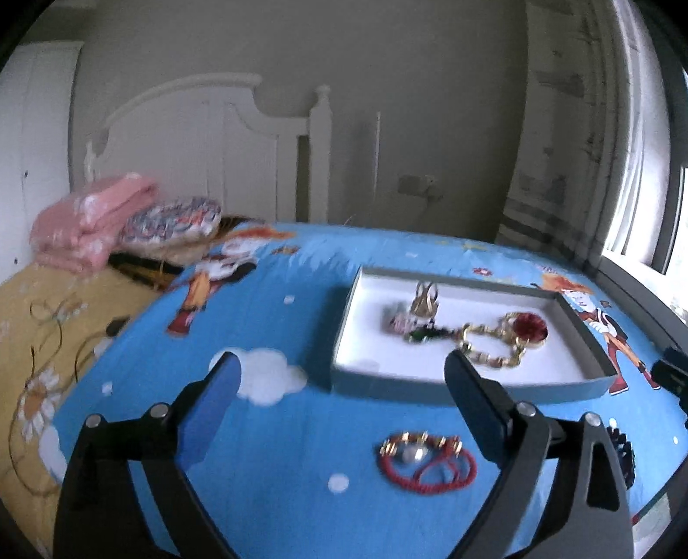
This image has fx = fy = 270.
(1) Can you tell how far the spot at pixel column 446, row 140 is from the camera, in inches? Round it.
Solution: Approximately 34 inches
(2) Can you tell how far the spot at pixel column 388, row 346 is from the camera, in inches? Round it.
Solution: Approximately 10 inches
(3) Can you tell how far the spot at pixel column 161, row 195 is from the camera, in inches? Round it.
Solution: Approximately 40 inches
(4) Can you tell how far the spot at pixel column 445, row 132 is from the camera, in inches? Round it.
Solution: Approximately 33 inches
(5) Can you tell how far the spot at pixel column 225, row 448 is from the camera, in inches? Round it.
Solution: Approximately 6 inches
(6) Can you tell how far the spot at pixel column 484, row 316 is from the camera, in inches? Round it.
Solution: Approximately 12 inches
